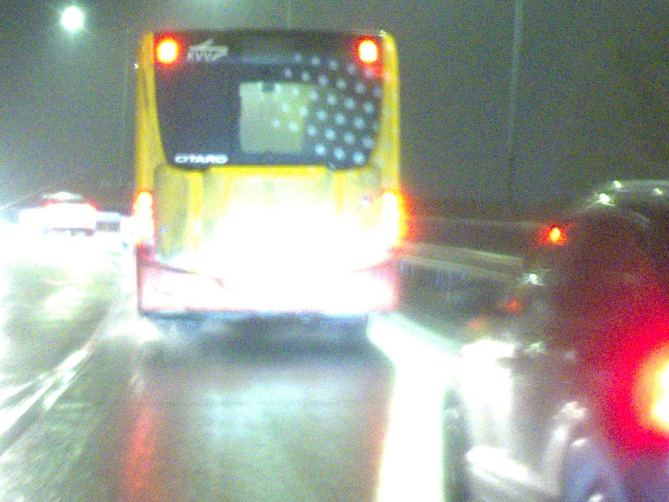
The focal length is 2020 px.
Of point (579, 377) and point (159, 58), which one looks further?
point (159, 58)

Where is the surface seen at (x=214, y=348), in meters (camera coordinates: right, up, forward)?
(-1.11, -0.89, 18.62)

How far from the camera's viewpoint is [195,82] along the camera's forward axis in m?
18.5

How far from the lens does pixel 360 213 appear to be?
730 inches

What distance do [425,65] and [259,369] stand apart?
10.4ft

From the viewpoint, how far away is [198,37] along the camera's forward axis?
18.4 meters

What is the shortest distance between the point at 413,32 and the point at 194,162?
2.34m

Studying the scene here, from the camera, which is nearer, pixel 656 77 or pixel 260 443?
pixel 260 443

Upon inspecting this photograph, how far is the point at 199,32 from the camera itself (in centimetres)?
1838

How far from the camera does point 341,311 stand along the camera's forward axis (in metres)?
18.5

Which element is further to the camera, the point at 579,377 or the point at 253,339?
the point at 253,339

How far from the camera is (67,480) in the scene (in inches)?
432

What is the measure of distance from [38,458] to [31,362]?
640 cm

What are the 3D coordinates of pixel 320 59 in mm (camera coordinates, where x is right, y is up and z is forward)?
(-129, 1752, 18495)

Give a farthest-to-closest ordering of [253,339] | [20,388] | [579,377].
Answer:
1. [253,339]
2. [20,388]
3. [579,377]

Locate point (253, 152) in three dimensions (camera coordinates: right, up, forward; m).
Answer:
(-0.74, 0.89, 18.43)

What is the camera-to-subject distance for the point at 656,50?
38476 mm

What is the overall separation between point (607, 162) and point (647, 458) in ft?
121

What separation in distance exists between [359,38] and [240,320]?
2.80 meters

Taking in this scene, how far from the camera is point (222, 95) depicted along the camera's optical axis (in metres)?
18.5

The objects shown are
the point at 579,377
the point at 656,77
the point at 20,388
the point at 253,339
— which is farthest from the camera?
the point at 656,77

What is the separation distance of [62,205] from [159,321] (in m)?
49.2

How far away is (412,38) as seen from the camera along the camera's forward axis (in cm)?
1863
